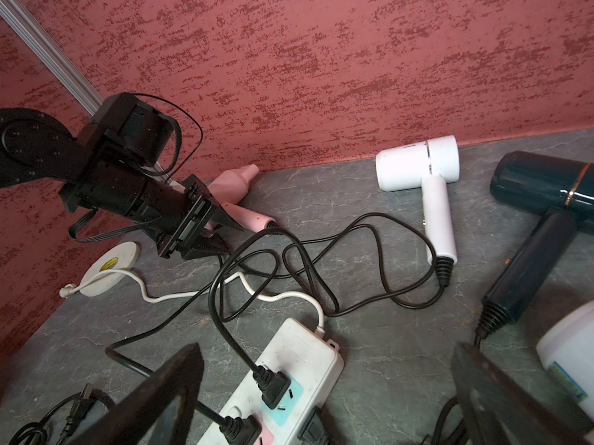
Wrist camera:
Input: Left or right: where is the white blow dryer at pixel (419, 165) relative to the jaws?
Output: right
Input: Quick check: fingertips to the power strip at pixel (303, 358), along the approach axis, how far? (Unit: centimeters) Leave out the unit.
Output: 10.9
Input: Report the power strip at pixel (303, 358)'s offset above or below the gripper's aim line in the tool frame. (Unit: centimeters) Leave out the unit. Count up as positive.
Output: -15.0
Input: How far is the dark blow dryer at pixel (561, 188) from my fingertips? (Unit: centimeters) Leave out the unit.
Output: 31.7
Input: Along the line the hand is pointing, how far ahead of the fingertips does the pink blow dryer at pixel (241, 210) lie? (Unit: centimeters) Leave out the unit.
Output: 36.3
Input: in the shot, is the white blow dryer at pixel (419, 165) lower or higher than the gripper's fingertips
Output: higher
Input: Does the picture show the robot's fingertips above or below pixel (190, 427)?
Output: above
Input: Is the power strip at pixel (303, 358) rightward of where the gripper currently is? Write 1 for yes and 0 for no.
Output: 0
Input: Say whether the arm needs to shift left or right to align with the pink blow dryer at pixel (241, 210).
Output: left
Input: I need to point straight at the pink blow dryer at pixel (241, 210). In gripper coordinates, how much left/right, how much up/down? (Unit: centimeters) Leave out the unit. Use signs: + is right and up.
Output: [-16.5, -10.9]
